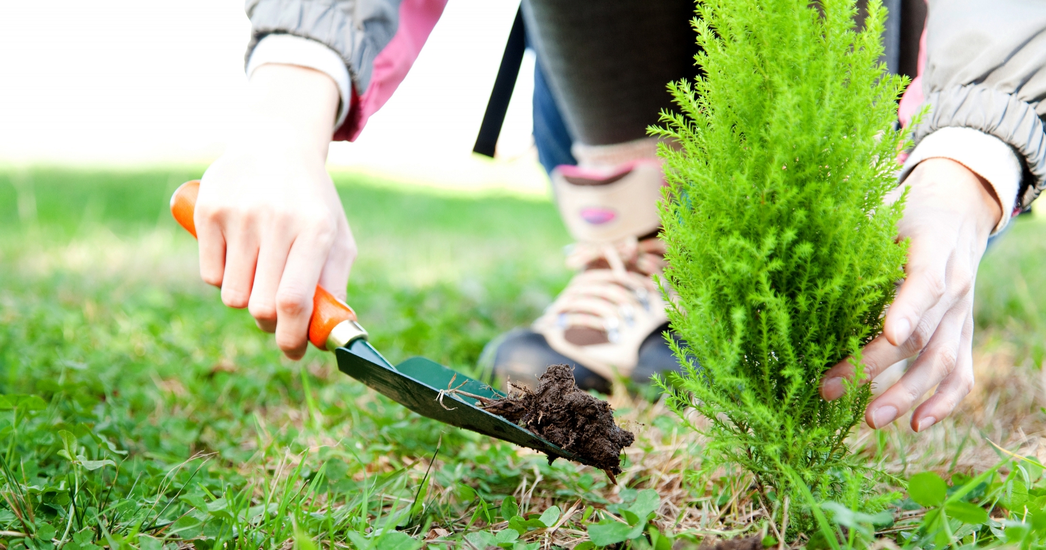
Operator: Where along the depth axis is the orange trowel handle near (321, 296), counting from the camera?
Robot: 50.6cm
Operator: Figure out whether the beige hiking shoe near (604, 278) or the spot at (331, 20) is nearer the camera.
Robot: the spot at (331, 20)
Operator: Tell me if the garden trowel near (400, 378) is farther away than the spot at (825, 82).
Robot: yes
Operator: Distance from camera to the clump of dark soil near (567, 419): does it exceed 23cm?
Robot: yes
Operator: Quick one: depth of the spot at (771, 435)?
Robot: 39.3cm
Operator: I'd like the distance from the camera to the spot at (821, 256).
Robot: 38.0cm
Operator: If you measured straight from the beige hiking shoe near (604, 278) to the orange trowel handle near (321, 296) with a ruler, what would you get?
Robot: 34.1cm
